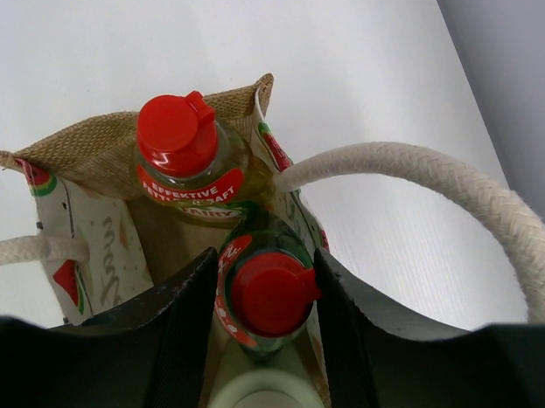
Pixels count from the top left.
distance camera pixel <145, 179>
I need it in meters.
0.157 meters

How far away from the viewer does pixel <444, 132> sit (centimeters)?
34.5 centimeters

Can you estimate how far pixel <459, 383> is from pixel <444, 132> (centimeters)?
35.2 centimeters

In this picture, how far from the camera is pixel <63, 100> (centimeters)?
31.9 centimeters

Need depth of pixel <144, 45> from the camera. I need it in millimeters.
333 millimeters

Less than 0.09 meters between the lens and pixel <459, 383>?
yes

